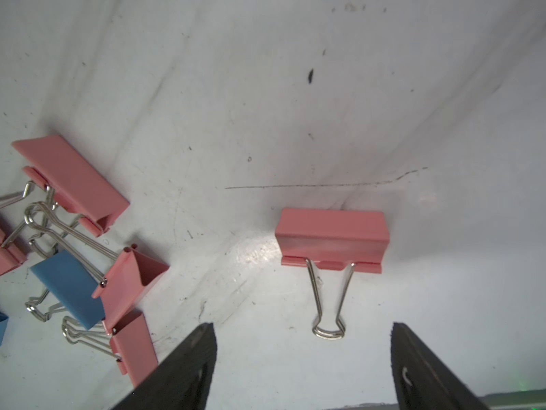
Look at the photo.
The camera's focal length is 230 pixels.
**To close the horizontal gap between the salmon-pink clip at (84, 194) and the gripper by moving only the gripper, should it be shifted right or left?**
left

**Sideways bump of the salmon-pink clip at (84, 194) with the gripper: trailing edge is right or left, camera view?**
right

